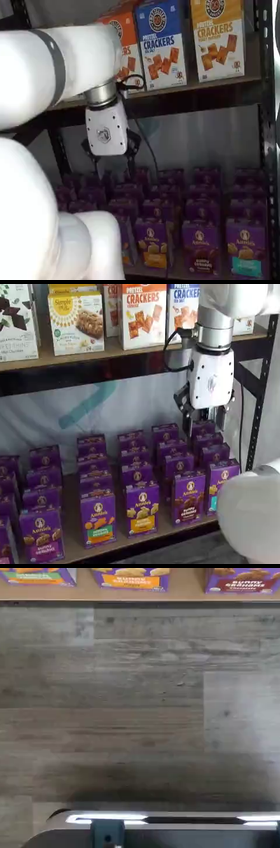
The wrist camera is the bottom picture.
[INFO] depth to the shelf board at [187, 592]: 73cm.
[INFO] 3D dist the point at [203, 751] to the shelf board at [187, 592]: 34cm.
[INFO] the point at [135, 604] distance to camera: 80cm.
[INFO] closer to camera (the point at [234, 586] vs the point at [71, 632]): The point at [234, 586].
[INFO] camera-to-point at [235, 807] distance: 79cm.
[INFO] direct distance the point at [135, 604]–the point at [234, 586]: 23cm.
